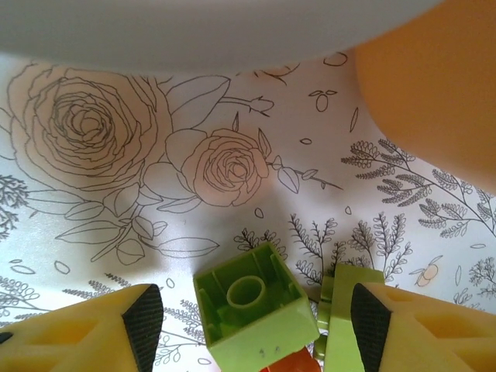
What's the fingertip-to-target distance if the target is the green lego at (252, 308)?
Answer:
5 millimetres
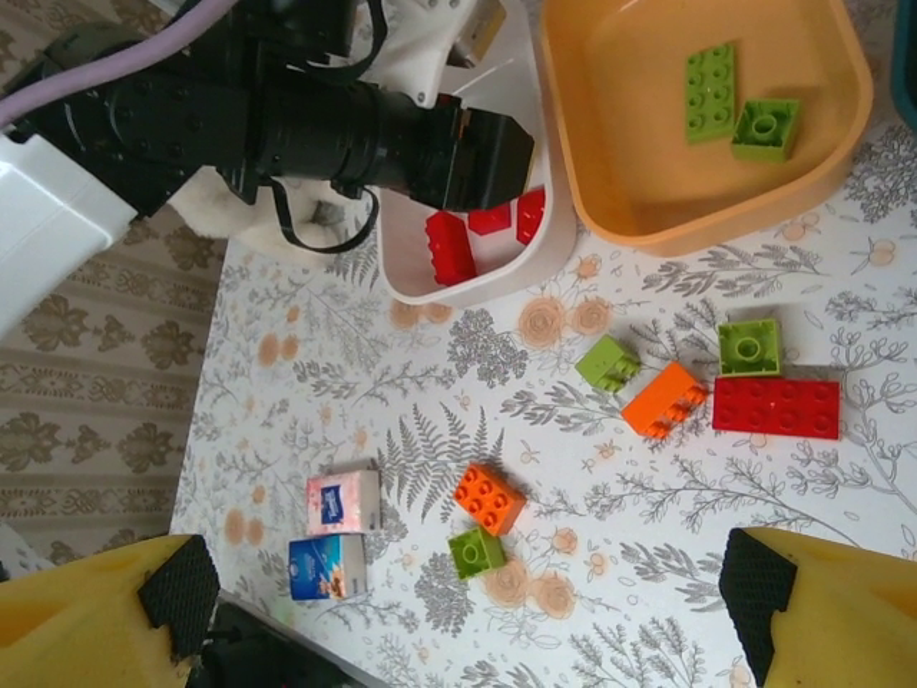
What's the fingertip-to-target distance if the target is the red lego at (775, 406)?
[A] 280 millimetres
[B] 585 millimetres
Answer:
[A] 280 millimetres
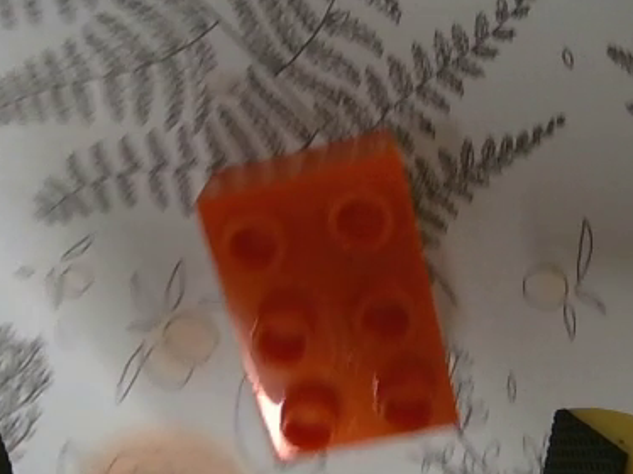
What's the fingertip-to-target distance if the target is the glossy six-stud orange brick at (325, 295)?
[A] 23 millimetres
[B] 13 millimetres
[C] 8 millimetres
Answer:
[A] 23 millimetres
